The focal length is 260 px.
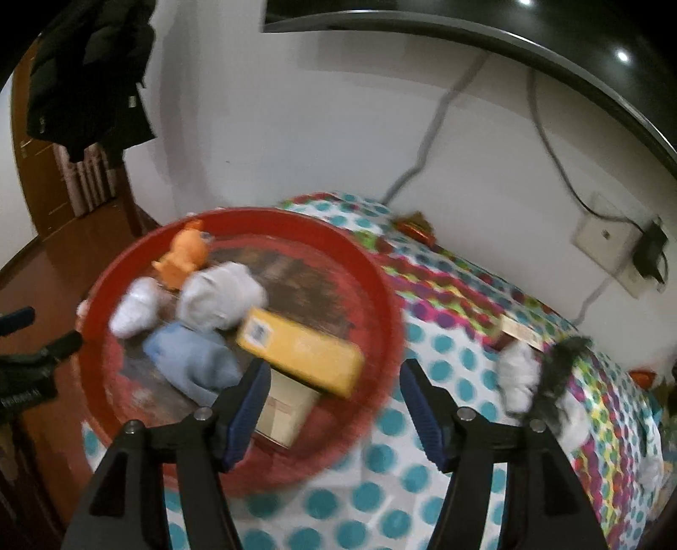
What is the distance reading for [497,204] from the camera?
296mm

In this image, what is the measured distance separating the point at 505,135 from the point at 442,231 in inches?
7.23

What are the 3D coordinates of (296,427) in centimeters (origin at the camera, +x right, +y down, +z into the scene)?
(-2.2, 8.1, 14.0)

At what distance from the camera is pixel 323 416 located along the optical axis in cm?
18.7

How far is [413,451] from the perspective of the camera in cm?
17.1

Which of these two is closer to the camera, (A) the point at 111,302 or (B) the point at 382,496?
(B) the point at 382,496

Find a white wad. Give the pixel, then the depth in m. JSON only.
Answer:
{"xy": [520, 376], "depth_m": 0.192}

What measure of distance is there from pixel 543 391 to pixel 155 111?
1.33 m

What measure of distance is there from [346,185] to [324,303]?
0.849ft

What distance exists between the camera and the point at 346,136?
376mm

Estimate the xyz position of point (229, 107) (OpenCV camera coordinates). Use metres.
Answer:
(-0.248, -0.443, 0.471)

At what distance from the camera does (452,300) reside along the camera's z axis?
29.2cm

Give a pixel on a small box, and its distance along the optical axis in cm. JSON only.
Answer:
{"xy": [520, 334], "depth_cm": 23.2}

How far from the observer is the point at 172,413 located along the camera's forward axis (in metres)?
0.17

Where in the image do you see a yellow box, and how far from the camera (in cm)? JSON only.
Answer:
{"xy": [305, 355], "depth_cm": 16.4}

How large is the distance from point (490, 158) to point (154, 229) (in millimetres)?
1587

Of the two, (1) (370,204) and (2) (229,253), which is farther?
(1) (370,204)

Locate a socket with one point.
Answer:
(609, 236)

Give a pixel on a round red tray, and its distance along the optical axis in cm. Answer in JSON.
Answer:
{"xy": [381, 296], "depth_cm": 25.3}

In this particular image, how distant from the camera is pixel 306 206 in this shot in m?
0.37

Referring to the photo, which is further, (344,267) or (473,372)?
(344,267)

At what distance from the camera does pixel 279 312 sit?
0.845 ft
